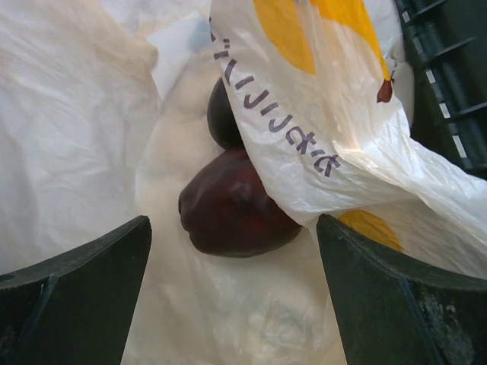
The forward distance from the fingertips along the approach axis to the dark purple fruit at (230, 218) is 1 inch.
